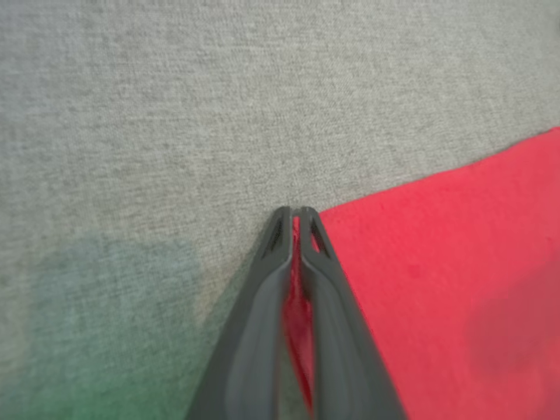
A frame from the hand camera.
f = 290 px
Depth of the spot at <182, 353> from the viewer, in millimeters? 80 mm
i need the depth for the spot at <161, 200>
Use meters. 0.083 m
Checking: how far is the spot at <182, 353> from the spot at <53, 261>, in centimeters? 4.2 cm
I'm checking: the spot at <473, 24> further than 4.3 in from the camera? Yes
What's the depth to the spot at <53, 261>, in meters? 0.073 m
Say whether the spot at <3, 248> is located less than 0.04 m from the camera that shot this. No
